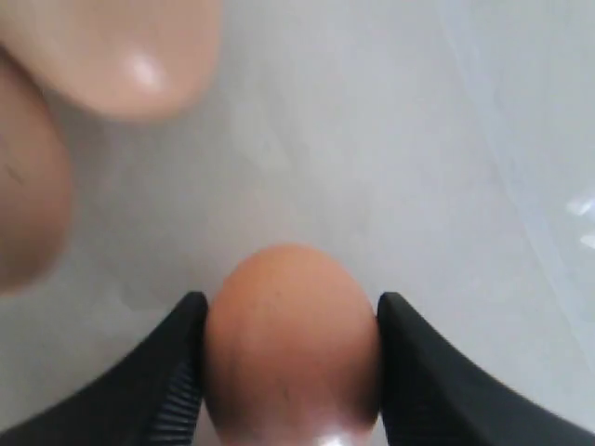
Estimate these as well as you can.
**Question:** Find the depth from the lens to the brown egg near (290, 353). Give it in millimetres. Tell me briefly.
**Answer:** The camera is 97mm from the brown egg near (290, 353).

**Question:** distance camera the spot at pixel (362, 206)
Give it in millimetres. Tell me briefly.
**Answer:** Estimated at 149mm.

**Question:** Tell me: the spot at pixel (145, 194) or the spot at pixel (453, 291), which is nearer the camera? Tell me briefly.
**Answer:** The spot at pixel (145, 194) is in front.

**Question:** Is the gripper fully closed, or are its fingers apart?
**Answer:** Fingers apart, around an object.

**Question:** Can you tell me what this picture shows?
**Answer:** A close-up, slightly blurry view of a dark two-fingered gripper around a smooth, brownish-orange egg-like object, with similar rounded objects at the left on a pale surface.

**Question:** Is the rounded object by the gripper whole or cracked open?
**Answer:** It looks whole.

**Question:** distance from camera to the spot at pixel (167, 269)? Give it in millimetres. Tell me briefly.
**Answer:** Somewhere near 138mm.

